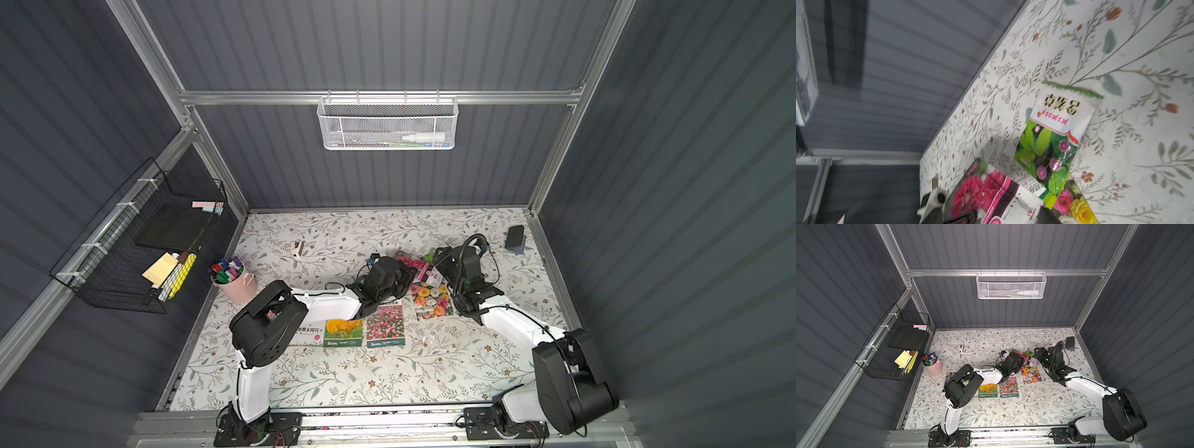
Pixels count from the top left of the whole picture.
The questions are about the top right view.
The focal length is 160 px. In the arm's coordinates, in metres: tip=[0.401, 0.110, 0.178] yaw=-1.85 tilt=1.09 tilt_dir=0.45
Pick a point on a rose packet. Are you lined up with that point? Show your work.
Rose packet: pixel (1089, 219)
Where the gripper would land if lowered straight down: (1100, 194)
Offset right in the picture ≈ -0.018 m
Offset up in the picture ≈ -0.029 m
Picture right, in the arm's axes = (cos(yaw), sin(yaw)) = (cos(-1.85), sin(-1.85)) = (-0.276, -0.961)
Picture up, in the arm's axes = (-sin(yaw), cos(yaw)) = (0.961, -0.276)
Move = offset right × picture right + offset up × picture up = -0.018 × (-0.276, -0.961) + (-0.029) × (0.961, -0.276) = (-0.023, 0.025) m
New position = tip + move = (0.401, 0.110) + (-0.023, 0.025) = (0.378, 0.135) m
Distance to move = √((-0.023)² + 0.025²) = 0.034 m
Lined up (within 0.02 m)? 0.034 ≥ 0.02, so no
